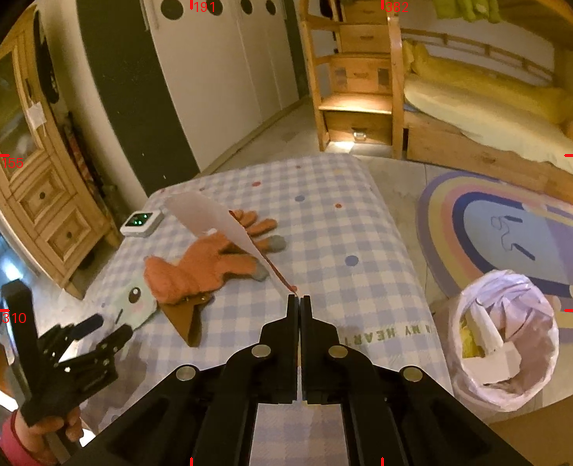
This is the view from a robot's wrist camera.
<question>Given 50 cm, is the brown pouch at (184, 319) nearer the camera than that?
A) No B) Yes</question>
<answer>B</answer>
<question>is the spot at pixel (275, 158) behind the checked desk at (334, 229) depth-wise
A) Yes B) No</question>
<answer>A</answer>
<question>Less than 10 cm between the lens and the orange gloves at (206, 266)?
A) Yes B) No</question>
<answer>B</answer>
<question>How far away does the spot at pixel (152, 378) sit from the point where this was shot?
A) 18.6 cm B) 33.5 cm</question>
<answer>A</answer>
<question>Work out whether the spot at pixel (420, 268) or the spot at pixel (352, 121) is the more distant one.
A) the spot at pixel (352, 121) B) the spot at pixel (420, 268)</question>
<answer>A</answer>
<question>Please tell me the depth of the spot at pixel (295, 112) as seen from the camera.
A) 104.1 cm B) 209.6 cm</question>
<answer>B</answer>
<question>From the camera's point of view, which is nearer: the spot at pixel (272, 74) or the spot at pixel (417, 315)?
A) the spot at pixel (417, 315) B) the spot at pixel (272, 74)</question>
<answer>A</answer>
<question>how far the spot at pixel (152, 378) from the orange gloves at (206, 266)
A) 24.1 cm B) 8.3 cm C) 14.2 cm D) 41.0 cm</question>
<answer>C</answer>
